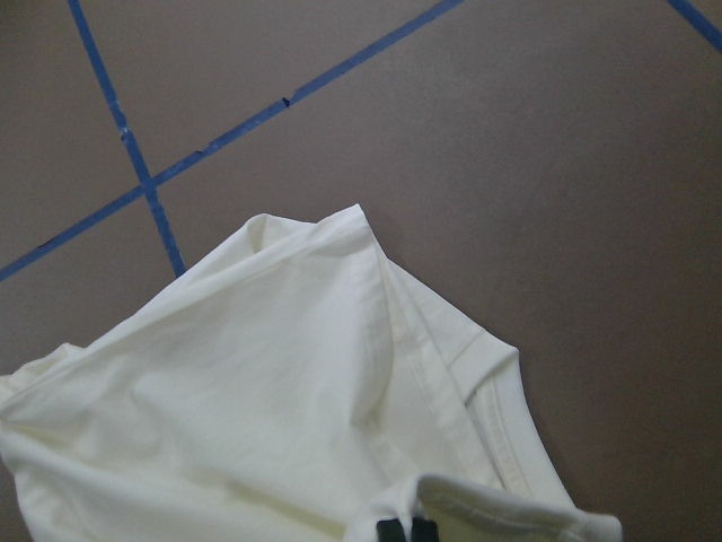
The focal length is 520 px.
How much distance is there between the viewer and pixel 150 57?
0.450 metres

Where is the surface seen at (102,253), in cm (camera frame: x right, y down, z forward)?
(-19.8, -1.2, 39.8)

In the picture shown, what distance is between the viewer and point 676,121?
0.329m

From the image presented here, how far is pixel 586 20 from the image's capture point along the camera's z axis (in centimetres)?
36.5

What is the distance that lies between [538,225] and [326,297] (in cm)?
14.2

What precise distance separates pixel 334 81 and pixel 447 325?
20.8 centimetres

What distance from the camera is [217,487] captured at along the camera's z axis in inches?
12.53

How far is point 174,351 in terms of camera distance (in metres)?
0.350

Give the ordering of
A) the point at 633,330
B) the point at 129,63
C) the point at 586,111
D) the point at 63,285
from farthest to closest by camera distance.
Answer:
the point at 129,63
the point at 63,285
the point at 586,111
the point at 633,330

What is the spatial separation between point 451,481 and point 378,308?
0.491 feet

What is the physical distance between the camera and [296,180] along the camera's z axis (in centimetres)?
37.8

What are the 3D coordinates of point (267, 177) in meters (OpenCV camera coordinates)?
(-0.070, -0.067, 0.385)

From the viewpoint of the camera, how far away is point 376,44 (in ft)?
1.312

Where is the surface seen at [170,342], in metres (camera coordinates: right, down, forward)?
(-0.129, 0.050, 0.352)

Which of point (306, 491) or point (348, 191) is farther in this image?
point (348, 191)

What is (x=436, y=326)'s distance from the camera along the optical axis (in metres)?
0.316

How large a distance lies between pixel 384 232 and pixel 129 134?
23.6cm

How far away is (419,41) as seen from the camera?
0.392 meters

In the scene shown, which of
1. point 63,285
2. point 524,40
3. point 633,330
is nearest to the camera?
point 633,330

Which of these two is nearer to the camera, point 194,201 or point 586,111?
point 586,111

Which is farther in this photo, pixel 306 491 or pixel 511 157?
pixel 511 157

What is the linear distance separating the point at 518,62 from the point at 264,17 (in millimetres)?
213

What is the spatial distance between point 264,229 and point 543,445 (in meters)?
0.224
